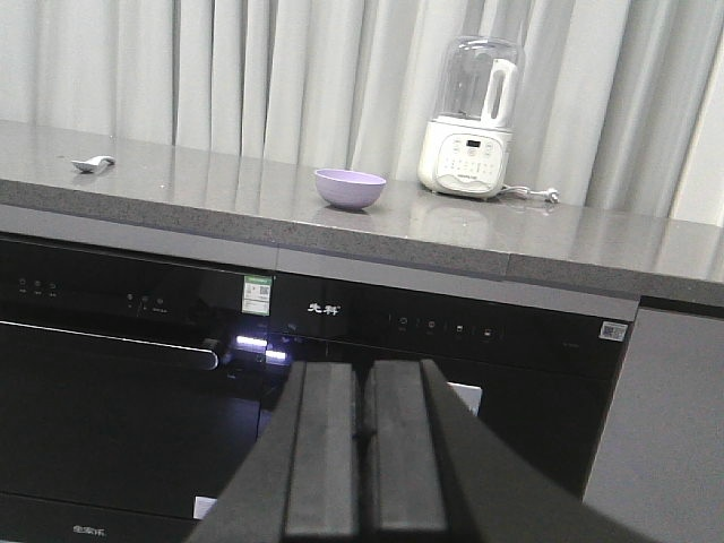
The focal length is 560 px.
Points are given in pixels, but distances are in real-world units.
**Question:** how far apart the spot at pixel (x=144, y=399) and the spot at pixel (x=35, y=53)
**Answer:** 105 cm

**Question:** At what distance from the camera does the spot at pixel (x=121, y=520) appear?
**Answer:** 105 cm

**Question:** Depth-wise, the spot at pixel (x=35, y=53) or the spot at pixel (x=231, y=446): which comes first?
**Answer:** the spot at pixel (x=231, y=446)

**Question:** Identify whichever of the spot at pixel (x=550, y=138) and the spot at pixel (x=144, y=399) lies farther from the camera.
**Answer:** the spot at pixel (x=550, y=138)

